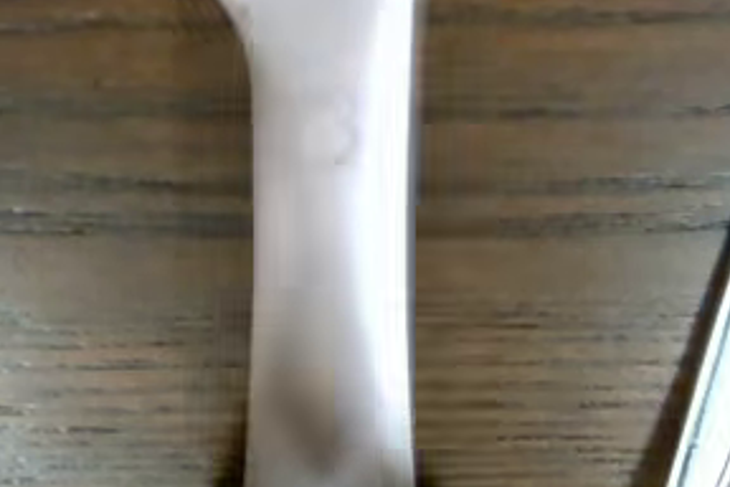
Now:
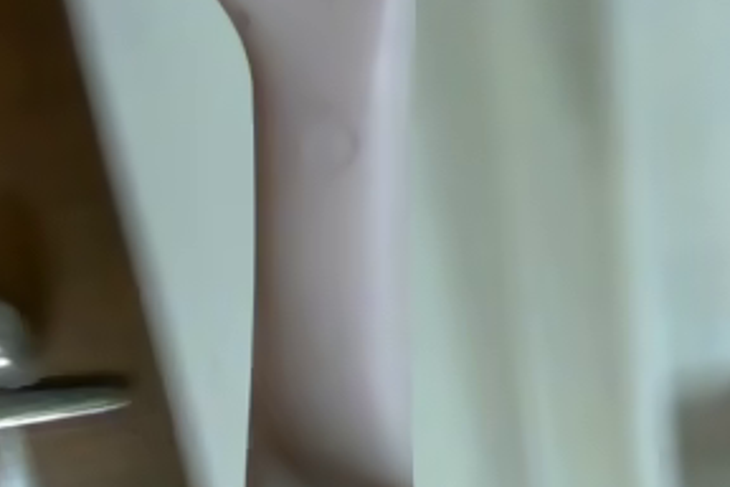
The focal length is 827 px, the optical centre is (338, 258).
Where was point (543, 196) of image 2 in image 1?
out of view
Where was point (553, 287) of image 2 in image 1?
out of view
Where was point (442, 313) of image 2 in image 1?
out of view
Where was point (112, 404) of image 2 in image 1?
out of view
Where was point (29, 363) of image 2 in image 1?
out of view
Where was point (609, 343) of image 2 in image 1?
out of view
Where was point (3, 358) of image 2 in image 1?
out of view
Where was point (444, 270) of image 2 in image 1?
out of view
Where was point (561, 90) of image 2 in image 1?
out of view
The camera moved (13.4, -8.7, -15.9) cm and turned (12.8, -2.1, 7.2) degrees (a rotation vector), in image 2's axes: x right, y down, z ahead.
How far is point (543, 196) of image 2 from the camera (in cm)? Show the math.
Same point in image 1: out of view, so can't triangulate
Estimated depth ≈ 20.3 cm
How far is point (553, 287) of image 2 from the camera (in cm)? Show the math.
Same point in image 1: out of view, so can't triangulate
Estimated depth ≈ 20.9 cm
